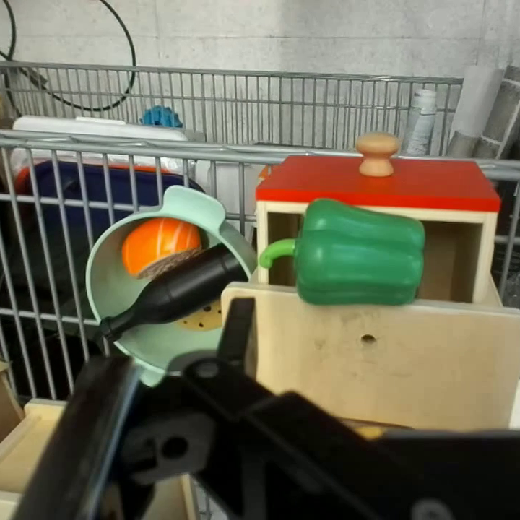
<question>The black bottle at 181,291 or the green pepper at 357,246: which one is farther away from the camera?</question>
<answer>Looks like the black bottle.</answer>
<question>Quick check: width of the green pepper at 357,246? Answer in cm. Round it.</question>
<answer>4cm or so.</answer>
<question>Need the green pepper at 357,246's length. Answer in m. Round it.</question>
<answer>0.07m or so.</answer>
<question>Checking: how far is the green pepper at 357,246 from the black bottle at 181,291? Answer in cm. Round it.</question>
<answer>Approximately 15cm.</answer>
